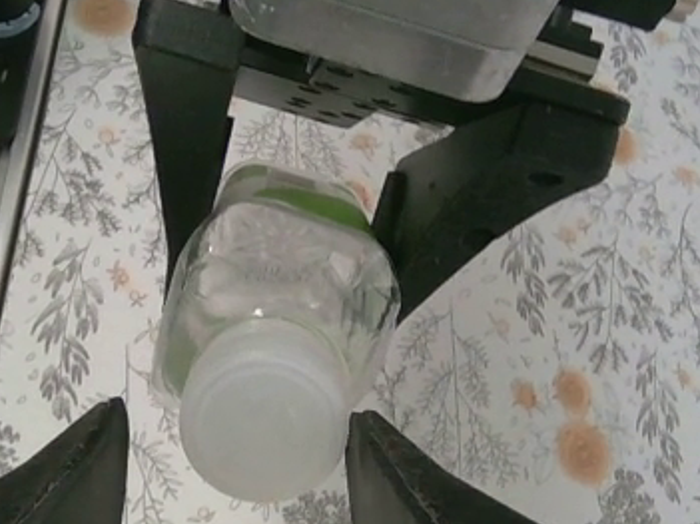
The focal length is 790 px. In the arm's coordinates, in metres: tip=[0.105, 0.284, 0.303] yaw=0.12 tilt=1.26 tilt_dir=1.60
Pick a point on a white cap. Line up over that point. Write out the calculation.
White cap: at (272, 429)
Where the gripper would land: (236, 426)
Gap right in the picture ~ 0.006 m
Gap up in the picture ~ -0.001 m
Picture right, in the arm's axes = (cos(yaw), sin(yaw)) = (cos(0.12), sin(0.12)) = (0.993, 0.120)
Picture up, in the arm's axes = (-sin(yaw), cos(yaw)) = (-0.120, 0.993)
Move = gap right * picture right + gap up * picture up = 0.006 * (0.993, 0.120) + (-0.001) * (-0.120, 0.993) = (0.006, 0.000) m
New position = tip + move = (0.105, 0.284) + (0.006, 0.000) = (0.111, 0.284) m
Distance to move = sqrt(0.006**2 + 0.000**2) = 0.006 m
Lined up already (within 0.02 m)? 0.006 < 0.02, so yes
